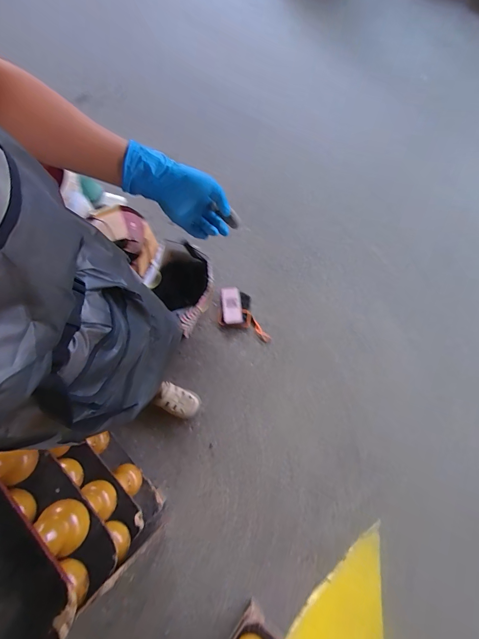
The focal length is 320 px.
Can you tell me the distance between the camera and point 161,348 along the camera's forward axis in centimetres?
75.4

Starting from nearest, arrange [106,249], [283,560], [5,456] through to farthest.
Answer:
[106,249], [5,456], [283,560]

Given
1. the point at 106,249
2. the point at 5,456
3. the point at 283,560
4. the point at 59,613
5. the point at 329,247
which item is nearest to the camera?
the point at 106,249

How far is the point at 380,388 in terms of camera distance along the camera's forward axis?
4.171ft

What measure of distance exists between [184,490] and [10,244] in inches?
47.88

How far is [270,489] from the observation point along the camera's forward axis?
3.913 ft

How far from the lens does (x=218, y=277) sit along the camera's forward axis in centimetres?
141.8

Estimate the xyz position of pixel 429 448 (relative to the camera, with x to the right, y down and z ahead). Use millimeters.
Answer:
(783, 529, 1305)

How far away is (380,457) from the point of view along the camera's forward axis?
1.259 m

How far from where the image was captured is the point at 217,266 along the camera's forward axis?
1433 millimetres

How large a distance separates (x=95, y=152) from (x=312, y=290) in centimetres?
115.4

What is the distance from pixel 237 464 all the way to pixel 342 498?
0.430 metres

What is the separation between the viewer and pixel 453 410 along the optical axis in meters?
1.356

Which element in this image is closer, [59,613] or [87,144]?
[87,144]

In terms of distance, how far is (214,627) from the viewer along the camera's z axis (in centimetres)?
109.4

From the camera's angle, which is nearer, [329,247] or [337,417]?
[337,417]

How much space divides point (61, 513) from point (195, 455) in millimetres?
605

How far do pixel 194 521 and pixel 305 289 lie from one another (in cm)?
102.7

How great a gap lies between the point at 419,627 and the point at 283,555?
87.6 cm

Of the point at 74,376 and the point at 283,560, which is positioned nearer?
the point at 74,376

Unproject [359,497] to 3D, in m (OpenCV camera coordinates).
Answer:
(0.466, 0.691, 1.230)

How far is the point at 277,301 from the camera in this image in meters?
1.404

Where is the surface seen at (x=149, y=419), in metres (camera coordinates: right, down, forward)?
(-0.362, 0.401, 1.270)
